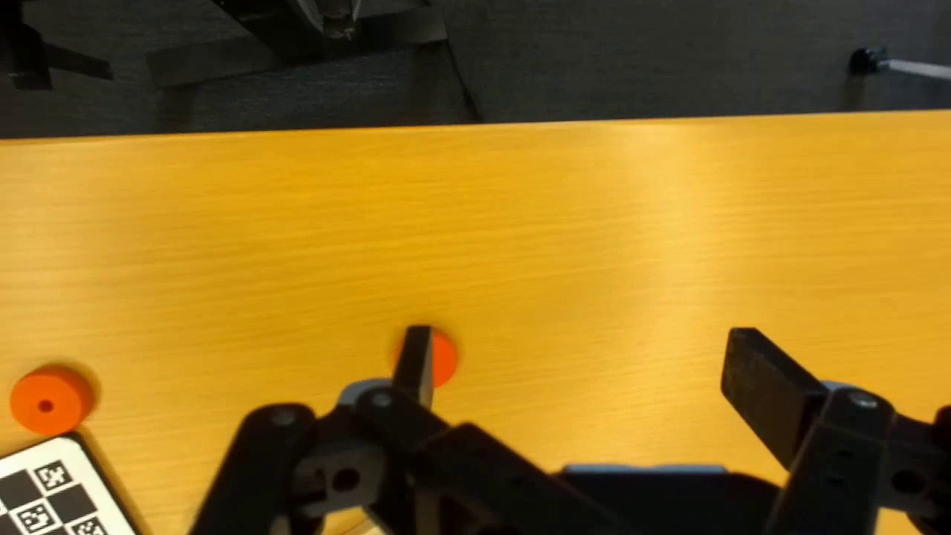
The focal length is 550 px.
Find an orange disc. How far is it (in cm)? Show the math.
Pixel: (50, 396)
Edges: (26, 375), (77, 426)
Span in pixels = √((77 − 26)² + (426 − 375)²) = 72 px
Physical span ≈ 3.7 cm
Depth = focal length × physical span ÷ span in pixels = 550 × 3.7 ÷ 72 = 28.3 cm
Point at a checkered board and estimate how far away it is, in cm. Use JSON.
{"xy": [57, 502], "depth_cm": 30.7}
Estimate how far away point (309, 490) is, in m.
0.11
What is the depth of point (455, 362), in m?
0.32
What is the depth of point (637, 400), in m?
0.36
